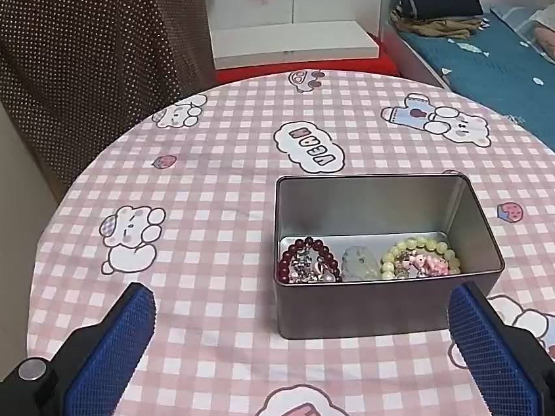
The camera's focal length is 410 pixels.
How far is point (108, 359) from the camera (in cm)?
7.6
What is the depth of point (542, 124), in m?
1.01
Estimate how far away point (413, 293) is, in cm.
23.3
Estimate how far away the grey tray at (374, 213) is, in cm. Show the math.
Real size ~ 11.4 cm
Edges: (385, 175), (388, 333)
Apparent size = sqrt((388 - 385)**2 + (333 - 175)**2) = 158 px
Distance = focal length * real size / apparent size = 410 * 11.4 / 158 = 29.6 cm
